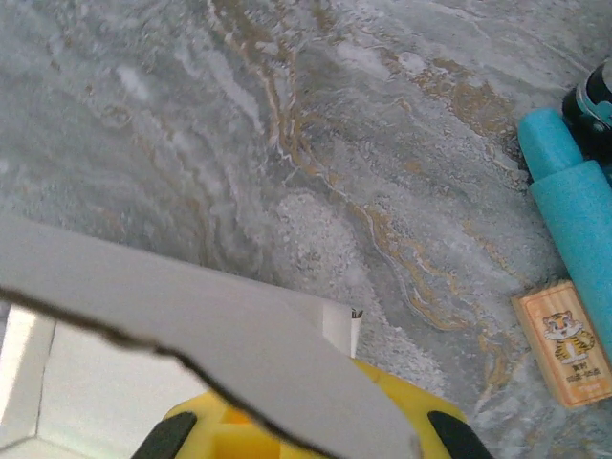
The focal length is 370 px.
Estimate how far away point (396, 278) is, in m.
0.221
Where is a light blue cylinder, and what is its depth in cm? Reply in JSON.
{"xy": [572, 196], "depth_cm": 18.5}
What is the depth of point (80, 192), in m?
0.256
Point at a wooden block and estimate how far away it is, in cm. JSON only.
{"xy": [557, 327], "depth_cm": 19.3}
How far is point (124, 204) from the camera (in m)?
0.251
